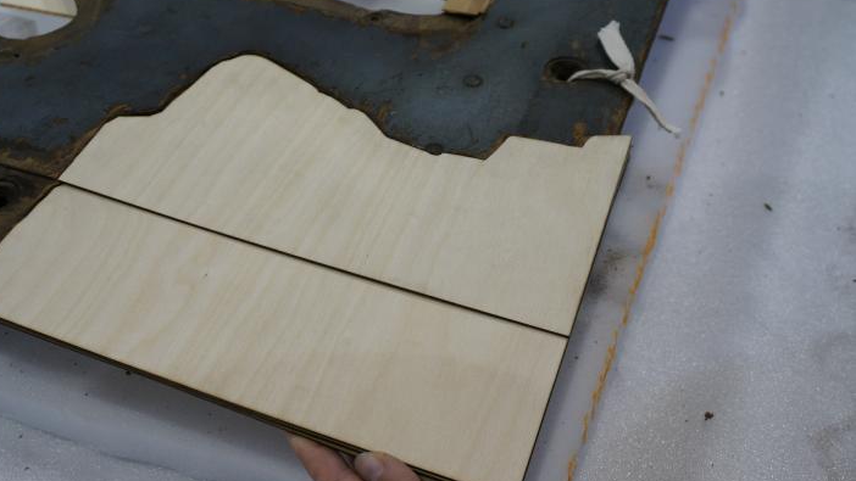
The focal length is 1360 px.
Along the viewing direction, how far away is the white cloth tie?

85.0 cm

